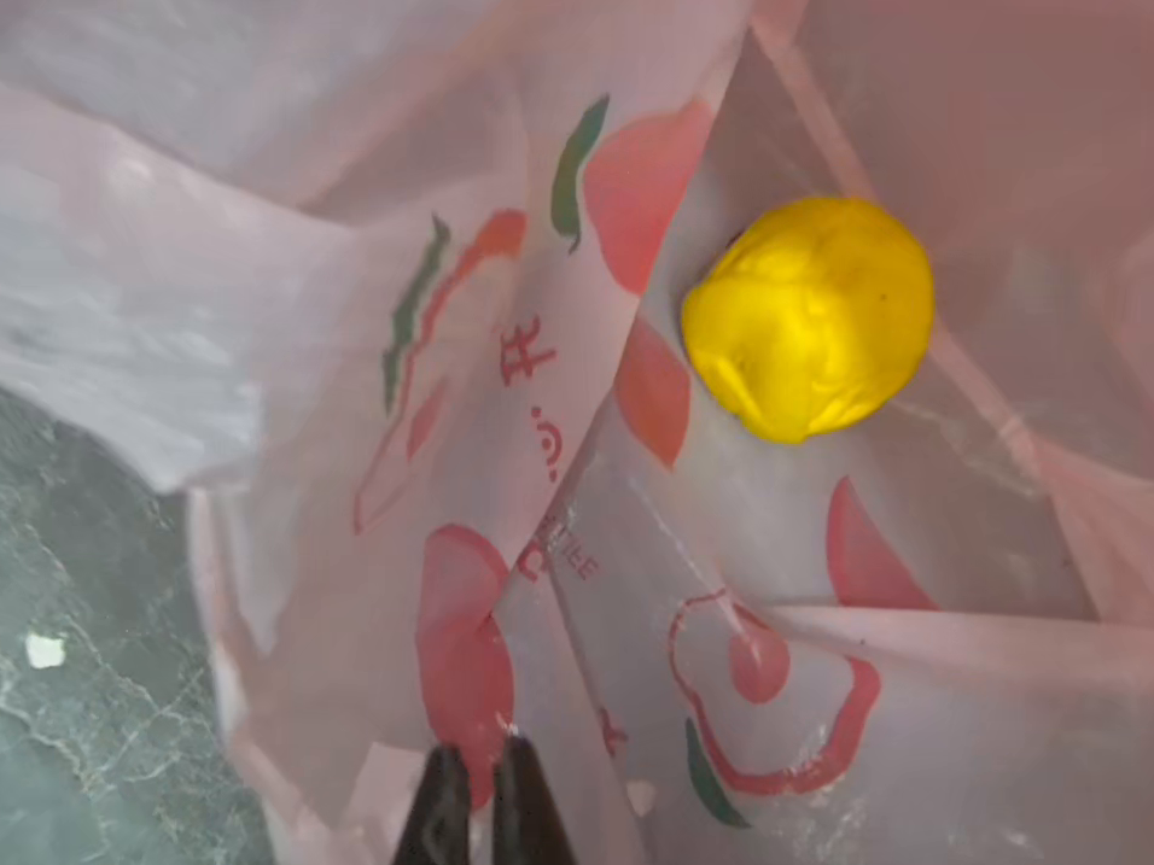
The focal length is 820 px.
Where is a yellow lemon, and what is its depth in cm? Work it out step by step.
Location: (808, 320)
Opposite edges: (720, 405), (908, 232)
Apparent size = sqrt((908 - 720)^2 + (405 - 232)^2) = 255 px
Real size: about 7.4 cm
Distance = focal length * real size / apparent size = 820 * 7.4 / 255 = 23.8 cm
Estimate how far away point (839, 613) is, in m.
0.252
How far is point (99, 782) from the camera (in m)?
0.184
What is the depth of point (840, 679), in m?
0.246
